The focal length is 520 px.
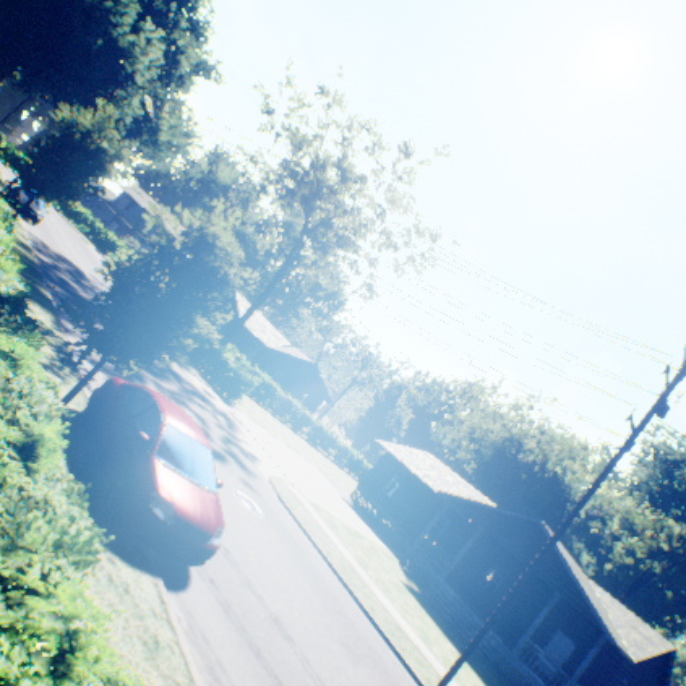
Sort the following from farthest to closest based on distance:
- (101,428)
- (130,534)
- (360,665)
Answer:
(360,665) → (101,428) → (130,534)

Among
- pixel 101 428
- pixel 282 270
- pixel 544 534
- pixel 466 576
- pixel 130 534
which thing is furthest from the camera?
pixel 282 270

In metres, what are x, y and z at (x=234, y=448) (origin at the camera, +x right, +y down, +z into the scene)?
(-4.39, 4.36, 21.59)

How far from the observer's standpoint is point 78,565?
3888mm

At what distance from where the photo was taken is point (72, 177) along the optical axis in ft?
81.7

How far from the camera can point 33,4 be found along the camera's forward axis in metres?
39.4

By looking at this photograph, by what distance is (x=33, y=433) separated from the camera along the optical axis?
5.15 meters

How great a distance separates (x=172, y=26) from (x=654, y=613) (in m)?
87.5

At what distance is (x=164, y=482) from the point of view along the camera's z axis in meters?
8.93

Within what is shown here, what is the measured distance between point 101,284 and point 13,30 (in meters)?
21.8

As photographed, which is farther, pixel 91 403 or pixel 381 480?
pixel 381 480

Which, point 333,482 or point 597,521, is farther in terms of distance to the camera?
point 597,521

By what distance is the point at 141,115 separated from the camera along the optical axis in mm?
52280

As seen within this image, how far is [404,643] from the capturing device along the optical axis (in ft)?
50.0

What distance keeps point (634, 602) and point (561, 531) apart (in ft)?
220

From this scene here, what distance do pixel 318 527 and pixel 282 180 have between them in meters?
31.5

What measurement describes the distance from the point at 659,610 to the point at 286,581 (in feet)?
229

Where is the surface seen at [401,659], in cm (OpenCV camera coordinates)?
(162, 863, 1395)

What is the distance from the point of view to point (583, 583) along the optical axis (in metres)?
24.6

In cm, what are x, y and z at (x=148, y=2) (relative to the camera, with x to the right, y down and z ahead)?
(-1836, -3239, 5121)

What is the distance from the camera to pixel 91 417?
1116 centimetres

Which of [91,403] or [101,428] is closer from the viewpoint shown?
[101,428]

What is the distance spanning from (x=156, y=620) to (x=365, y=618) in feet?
30.8
